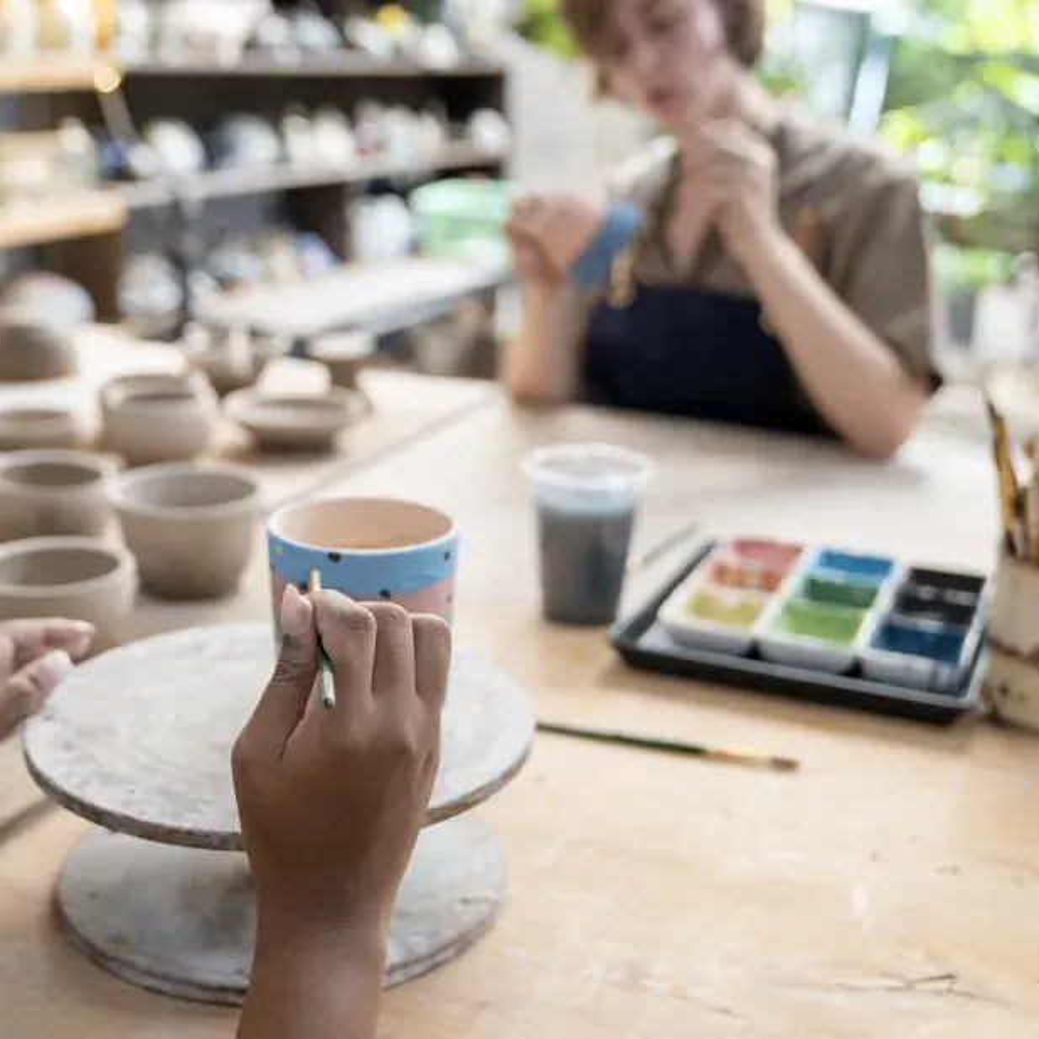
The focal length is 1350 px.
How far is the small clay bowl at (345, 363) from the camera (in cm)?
204.3
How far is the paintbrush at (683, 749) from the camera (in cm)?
106.4
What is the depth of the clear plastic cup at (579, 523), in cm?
127.8
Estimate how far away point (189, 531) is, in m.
1.29
